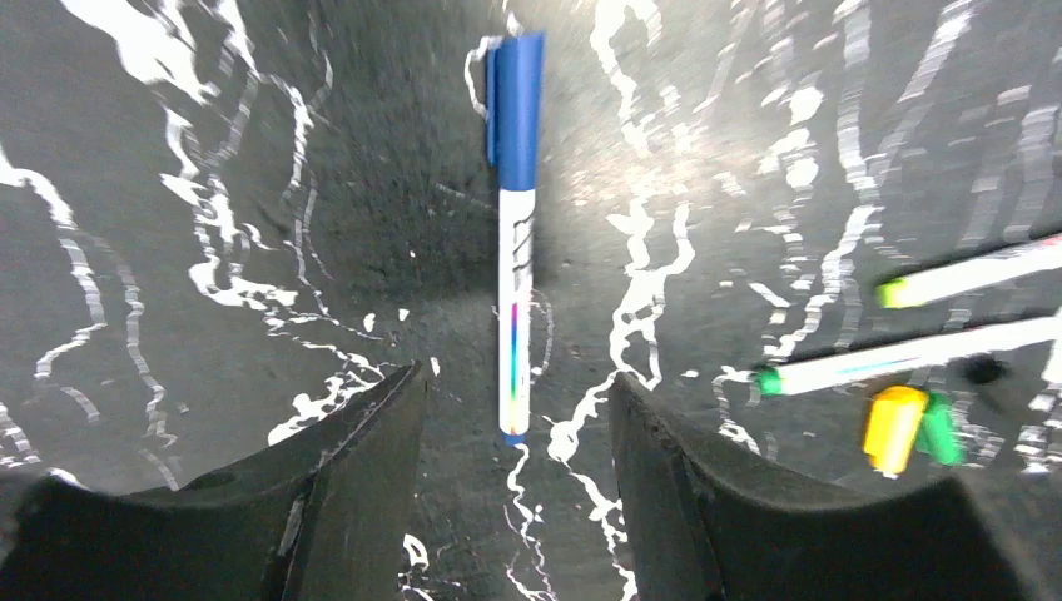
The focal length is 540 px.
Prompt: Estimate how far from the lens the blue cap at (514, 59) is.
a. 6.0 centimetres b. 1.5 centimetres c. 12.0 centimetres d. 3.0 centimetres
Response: c

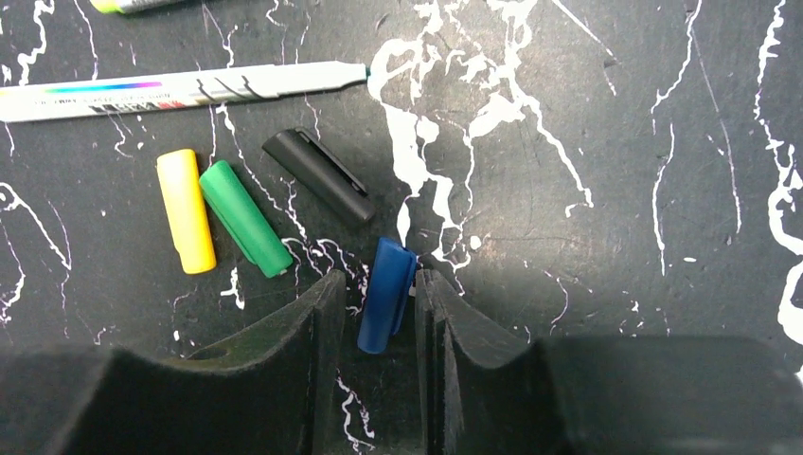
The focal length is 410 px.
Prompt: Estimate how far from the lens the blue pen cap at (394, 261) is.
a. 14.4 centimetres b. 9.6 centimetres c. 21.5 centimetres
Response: a

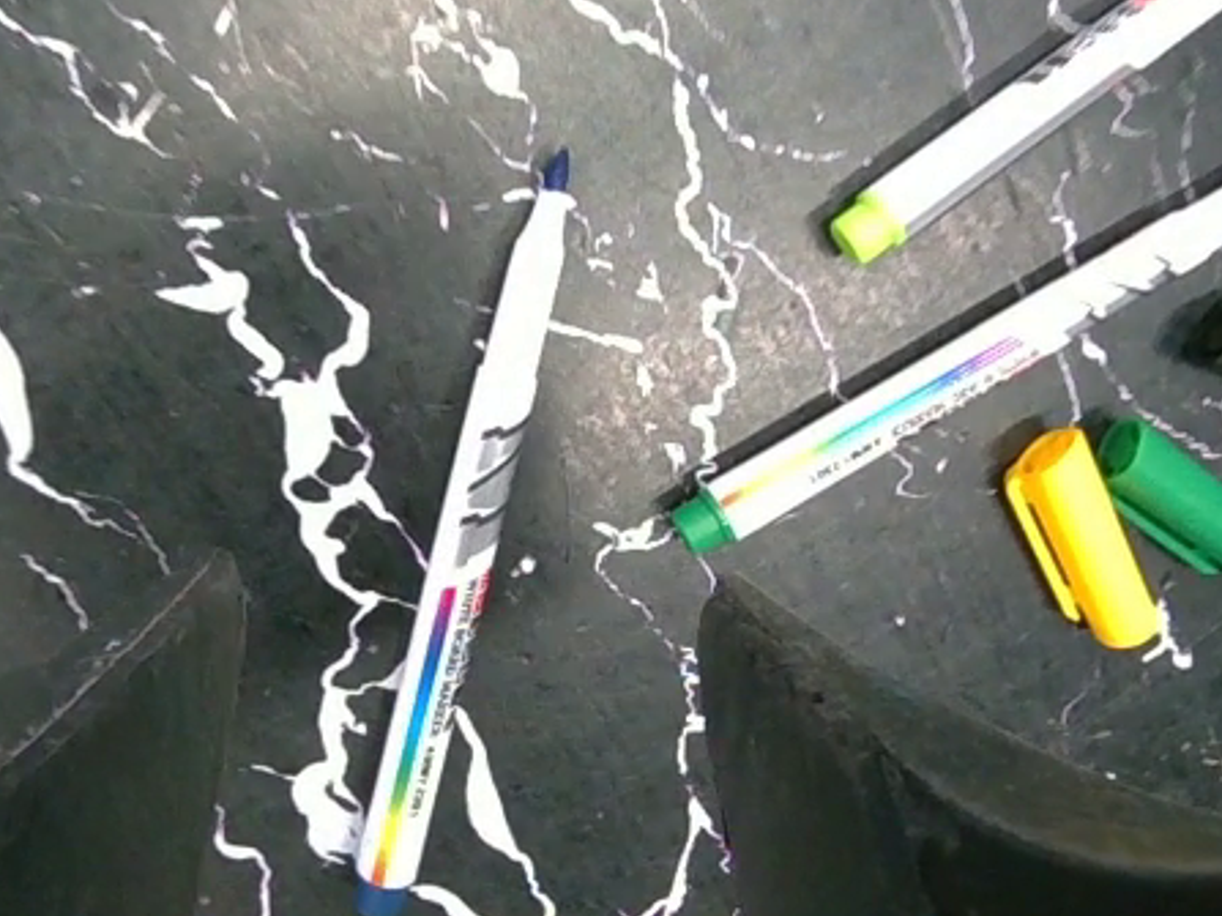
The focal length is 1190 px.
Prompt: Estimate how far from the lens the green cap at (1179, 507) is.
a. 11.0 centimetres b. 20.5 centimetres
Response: b

